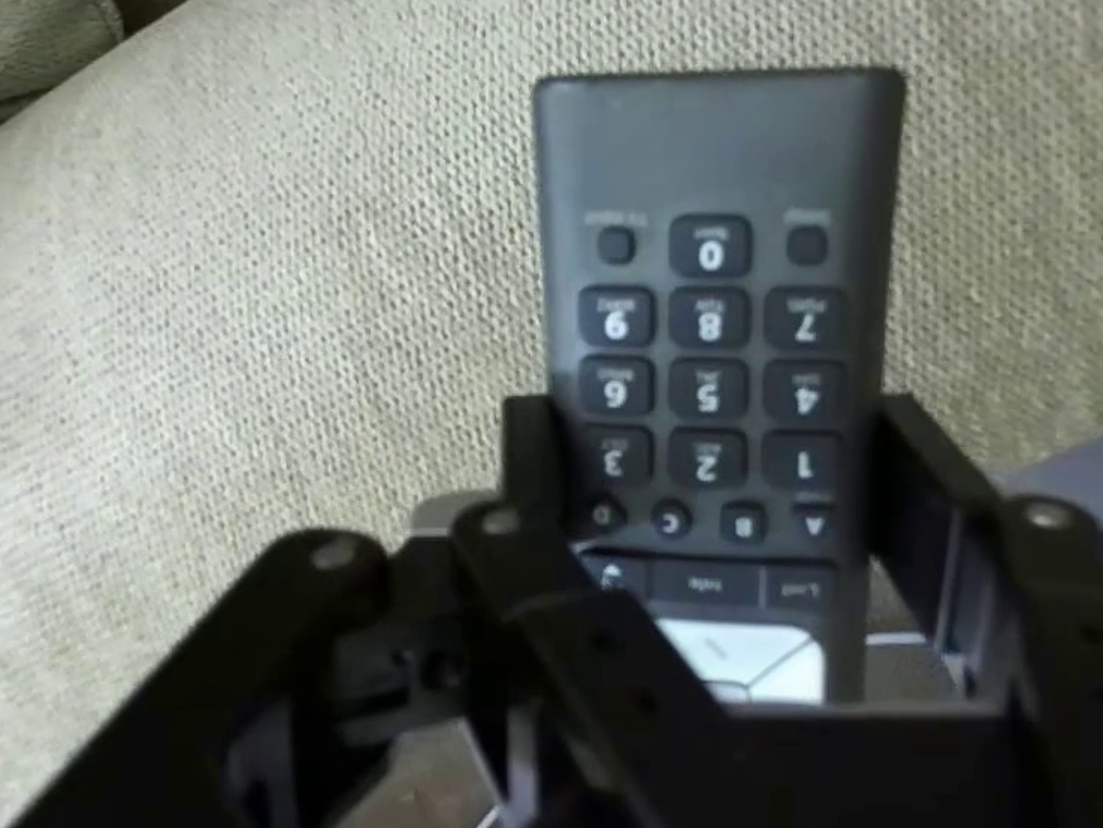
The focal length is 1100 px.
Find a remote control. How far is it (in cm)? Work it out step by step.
Location: (716, 171)
Opposite edges: (549, 387), (881, 387)
Apparent span = 881 - 549 = 332 px
Real span ≈ 4.5 cm
Depth = focal length × real span / apparent span = 1100 × 4.5 / 332 = 14.9 cm
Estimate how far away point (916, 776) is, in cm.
8.9
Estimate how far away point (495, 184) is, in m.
0.30
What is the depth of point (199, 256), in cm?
32.3
